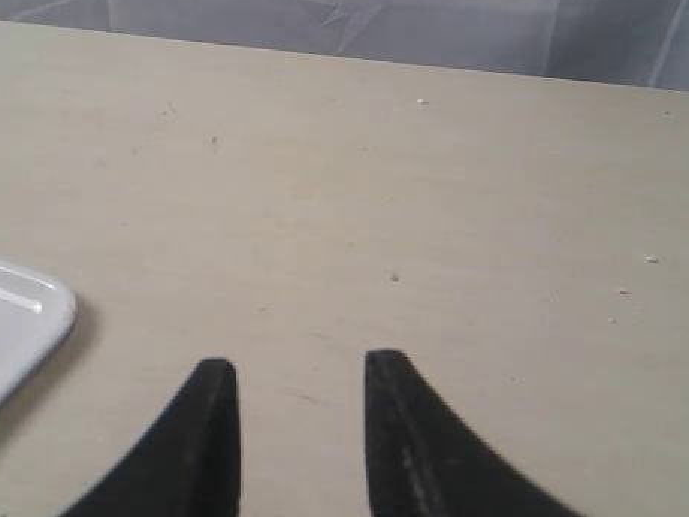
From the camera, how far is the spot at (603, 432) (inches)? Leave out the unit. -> 14.0
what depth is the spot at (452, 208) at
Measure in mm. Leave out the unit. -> 506
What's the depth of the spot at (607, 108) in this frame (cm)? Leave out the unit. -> 68.1
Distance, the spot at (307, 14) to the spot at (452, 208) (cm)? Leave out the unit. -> 42.9
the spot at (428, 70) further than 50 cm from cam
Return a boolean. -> True
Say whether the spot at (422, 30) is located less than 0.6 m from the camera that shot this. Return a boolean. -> False
